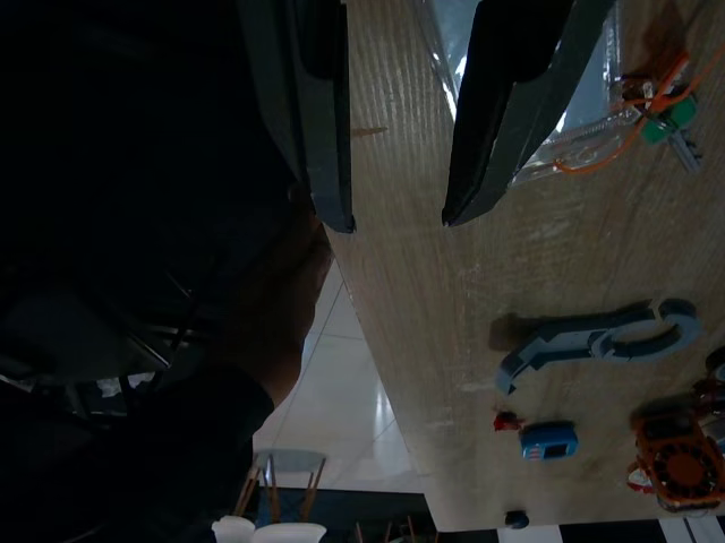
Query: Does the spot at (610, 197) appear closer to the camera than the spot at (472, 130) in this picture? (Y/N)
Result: N
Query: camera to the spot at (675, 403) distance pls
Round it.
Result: About 17 inches
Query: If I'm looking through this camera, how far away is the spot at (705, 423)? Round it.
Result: About 17 inches
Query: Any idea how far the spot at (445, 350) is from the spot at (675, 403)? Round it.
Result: About 11 inches
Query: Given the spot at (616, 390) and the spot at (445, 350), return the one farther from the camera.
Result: The spot at (616, 390)
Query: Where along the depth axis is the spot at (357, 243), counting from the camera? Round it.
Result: About 10 inches
